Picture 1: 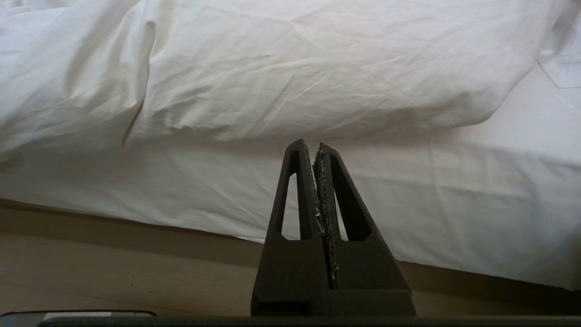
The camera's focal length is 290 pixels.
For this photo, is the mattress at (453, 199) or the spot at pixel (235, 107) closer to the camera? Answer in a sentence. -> In this photo, of the mattress at (453, 199) and the spot at pixel (235, 107), the one closer to the camera is the spot at pixel (235, 107).
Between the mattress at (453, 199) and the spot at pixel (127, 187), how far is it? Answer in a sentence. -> The vector from the spot at pixel (127, 187) to the mattress at (453, 199) has a length of 0.433 m.
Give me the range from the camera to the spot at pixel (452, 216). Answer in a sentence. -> The camera sees the spot at pixel (452, 216) at a depth of 0.345 m.
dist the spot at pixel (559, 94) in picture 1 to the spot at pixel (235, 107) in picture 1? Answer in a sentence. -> The spot at pixel (559, 94) in picture 1 and the spot at pixel (235, 107) in picture 1 sit about 0.335 m from each other.
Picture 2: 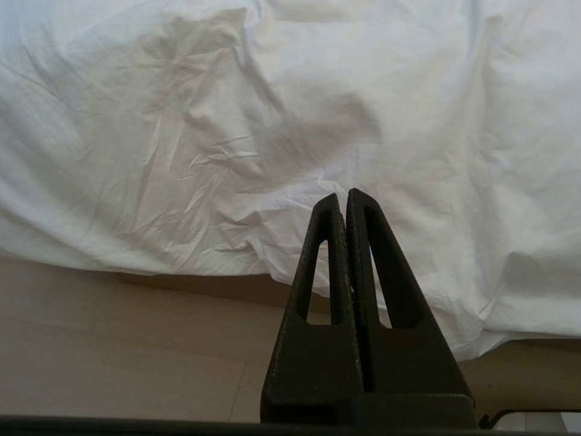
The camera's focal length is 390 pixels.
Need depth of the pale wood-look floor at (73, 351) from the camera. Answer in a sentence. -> From the lens, the pale wood-look floor at (73, 351) is about 0.831 m away.
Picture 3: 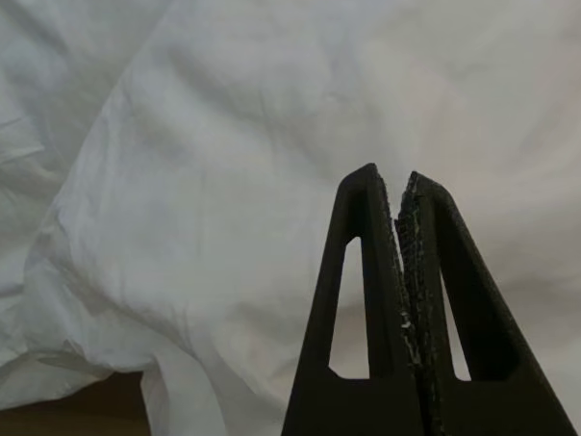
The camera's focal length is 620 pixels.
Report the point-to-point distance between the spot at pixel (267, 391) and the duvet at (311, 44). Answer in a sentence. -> The actual distance between the spot at pixel (267, 391) and the duvet at (311, 44) is close to 0.120 m.
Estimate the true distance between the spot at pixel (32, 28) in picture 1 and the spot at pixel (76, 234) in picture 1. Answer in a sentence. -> From the spot at pixel (32, 28) in picture 1 to the spot at pixel (76, 234) in picture 1 it is 0.670 m.
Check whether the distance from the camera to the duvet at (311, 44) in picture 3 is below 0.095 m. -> no
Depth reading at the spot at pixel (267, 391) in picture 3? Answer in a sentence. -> The spot at pixel (267, 391) in picture 3 sits 0.181 m from the camera.
